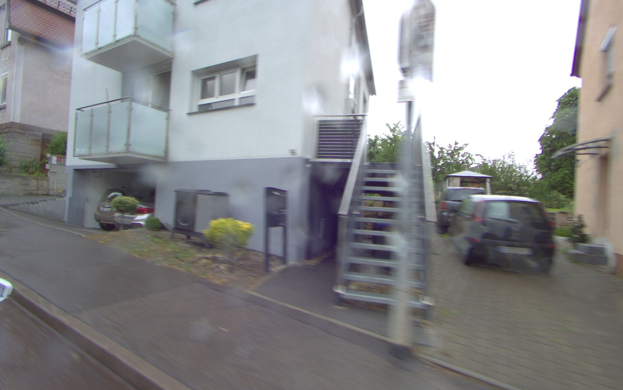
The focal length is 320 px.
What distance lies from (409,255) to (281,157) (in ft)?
13.9

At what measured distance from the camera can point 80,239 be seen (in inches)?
256

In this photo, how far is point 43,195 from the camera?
43.7 ft

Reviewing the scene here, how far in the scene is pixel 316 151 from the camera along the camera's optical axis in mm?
7420

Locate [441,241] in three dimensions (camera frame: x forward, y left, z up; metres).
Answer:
(9.16, -3.68, -1.05)

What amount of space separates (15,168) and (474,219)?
16584mm

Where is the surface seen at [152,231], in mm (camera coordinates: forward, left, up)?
(8111, 4060, -677)

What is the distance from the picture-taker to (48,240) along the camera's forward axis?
20.5 ft

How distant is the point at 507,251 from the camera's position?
6.17 meters

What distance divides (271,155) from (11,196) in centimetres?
1221

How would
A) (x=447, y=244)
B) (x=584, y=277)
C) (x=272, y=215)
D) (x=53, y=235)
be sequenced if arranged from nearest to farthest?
(x=272, y=215) → (x=584, y=277) → (x=53, y=235) → (x=447, y=244)

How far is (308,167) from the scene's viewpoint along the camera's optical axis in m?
6.86

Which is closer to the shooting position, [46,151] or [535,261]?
[535,261]

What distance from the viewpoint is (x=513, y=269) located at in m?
6.55

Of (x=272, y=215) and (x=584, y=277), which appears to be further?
(x=584, y=277)

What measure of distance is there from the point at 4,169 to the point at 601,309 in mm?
21328

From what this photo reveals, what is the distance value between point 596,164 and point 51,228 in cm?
1362

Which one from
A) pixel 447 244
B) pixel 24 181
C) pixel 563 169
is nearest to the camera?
pixel 447 244

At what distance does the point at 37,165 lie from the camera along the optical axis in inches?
612

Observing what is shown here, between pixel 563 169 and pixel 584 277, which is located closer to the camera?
pixel 584 277

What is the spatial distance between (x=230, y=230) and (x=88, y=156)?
20.9 ft

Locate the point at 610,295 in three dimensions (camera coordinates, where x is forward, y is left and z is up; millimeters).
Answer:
(5177, -4819, -1429)

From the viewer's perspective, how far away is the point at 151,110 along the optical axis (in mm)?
8153
